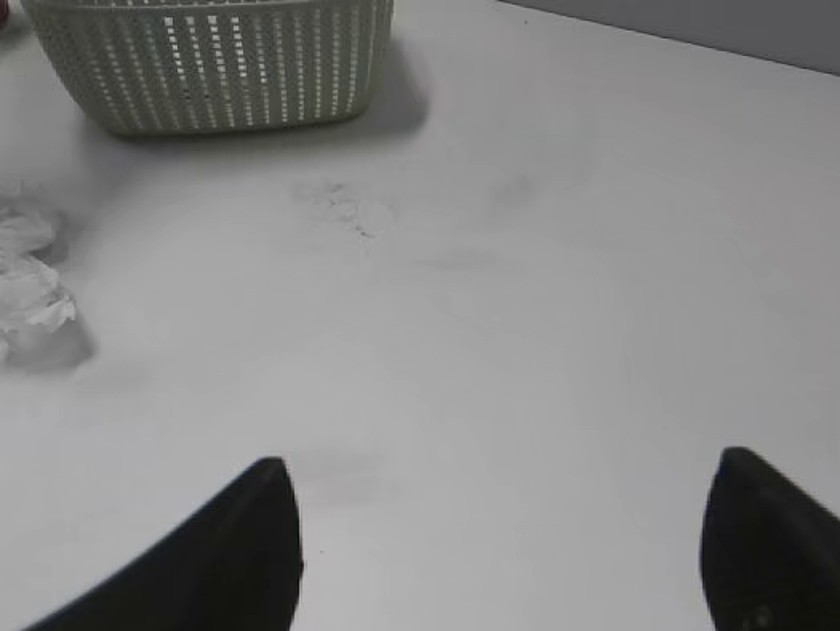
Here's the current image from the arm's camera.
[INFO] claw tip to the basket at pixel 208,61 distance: 41cm.
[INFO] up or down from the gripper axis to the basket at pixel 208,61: Up.
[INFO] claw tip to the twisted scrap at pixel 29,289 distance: 34cm.
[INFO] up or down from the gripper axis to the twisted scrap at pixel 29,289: Down.
